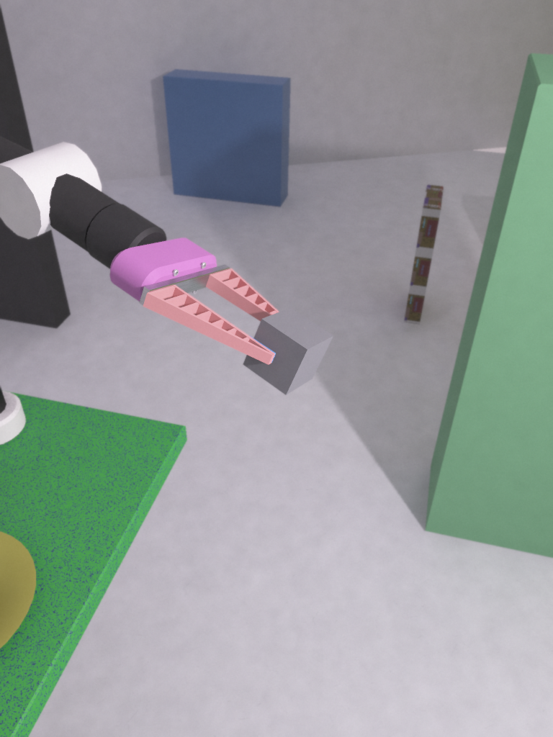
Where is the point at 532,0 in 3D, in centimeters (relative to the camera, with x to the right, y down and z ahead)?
(163.1, -234.7, 393.4)

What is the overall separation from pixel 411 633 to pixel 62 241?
8.503ft

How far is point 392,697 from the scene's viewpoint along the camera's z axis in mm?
1420

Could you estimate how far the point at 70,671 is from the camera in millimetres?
1456

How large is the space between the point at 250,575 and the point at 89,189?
137.9 cm

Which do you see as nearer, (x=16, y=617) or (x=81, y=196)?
(x=81, y=196)

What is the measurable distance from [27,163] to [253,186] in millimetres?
3226

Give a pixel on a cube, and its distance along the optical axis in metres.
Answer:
(290, 350), 0.412 metres

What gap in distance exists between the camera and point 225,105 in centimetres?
333.8

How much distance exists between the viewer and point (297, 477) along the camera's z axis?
194.8 centimetres

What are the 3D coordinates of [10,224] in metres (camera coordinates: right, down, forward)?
(-0.217, -0.118, 0.504)

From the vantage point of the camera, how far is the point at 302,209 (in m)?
3.585

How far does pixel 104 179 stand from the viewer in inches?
153.50

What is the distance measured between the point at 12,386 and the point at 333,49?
2.855 m

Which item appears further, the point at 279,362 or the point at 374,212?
the point at 374,212

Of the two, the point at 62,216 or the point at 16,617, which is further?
the point at 16,617

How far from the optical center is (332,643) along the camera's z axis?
1.519 m

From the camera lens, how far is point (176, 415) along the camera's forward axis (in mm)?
2170
